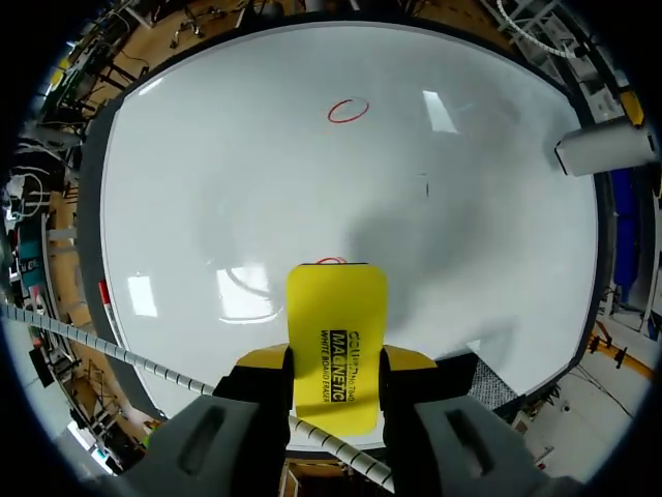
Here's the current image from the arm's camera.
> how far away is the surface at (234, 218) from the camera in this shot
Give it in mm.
~186 millimeters.
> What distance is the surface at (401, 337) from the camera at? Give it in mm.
~198 millimeters.
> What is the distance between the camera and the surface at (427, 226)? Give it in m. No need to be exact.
~0.19 meters.
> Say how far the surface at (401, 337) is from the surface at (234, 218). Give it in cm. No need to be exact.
~20 centimeters.
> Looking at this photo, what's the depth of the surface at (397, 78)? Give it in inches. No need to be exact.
~7 inches.
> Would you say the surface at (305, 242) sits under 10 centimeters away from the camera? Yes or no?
No.
